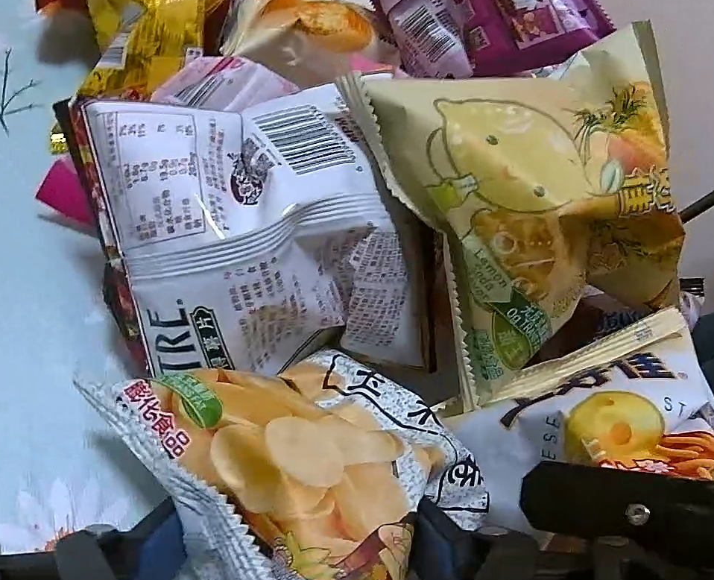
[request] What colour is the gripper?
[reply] The gripper is mostly black.
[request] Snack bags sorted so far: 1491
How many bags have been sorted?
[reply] 1491 bags so far
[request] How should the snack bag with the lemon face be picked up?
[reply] Grip it gently by its crimped edge so the contents aren't crushed.
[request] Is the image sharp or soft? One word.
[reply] Soft
[request] What distance separates the potato chip bag seen at (308, 461) from the camera, in cm?
[reply] 12 cm.
[request] Report the point-to-point distance between the white bag seen at (233, 222) and the potato chip bag seen at (308, 461). Answer in cm.
[reply] 7 cm.
[request] depth from camera for the white bag seen at (233, 222)
Answer in cm.
[reply] 15 cm.
